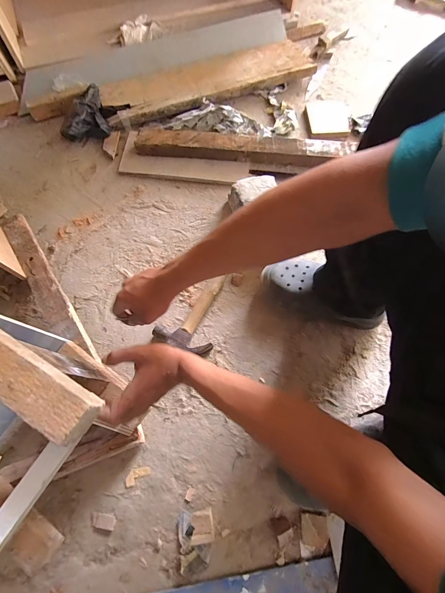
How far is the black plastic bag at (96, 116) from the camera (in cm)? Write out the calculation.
Edges: (97, 86), (66, 139)
Real size ≈ 17.9 cm
Size in pixels = sqrt((97 - 66)^2 + (139 - 86)^2) = 61 px
Focal length ≈ 280 px
Distance from the camera = focal length * real size / size in pixels = 280 * 17.9 / 61 = 82.2 cm
